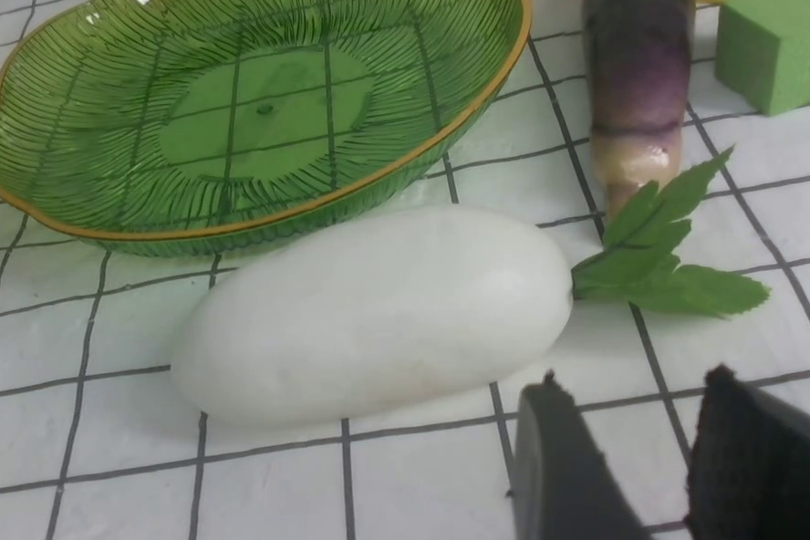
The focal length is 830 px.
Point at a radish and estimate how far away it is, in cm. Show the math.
Pixel: (408, 304)
Edge pixels: (173, 362), (680, 240)
Apparent size = sqrt((680 - 173)**2 + (362 - 240)**2) = 521 px
Real size ~ 15.5 cm
Distance = focal length * real size / apparent size = 830 * 15.5 / 521 = 24.7 cm
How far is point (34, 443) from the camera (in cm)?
28.5
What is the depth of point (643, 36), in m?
0.304
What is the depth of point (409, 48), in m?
0.399
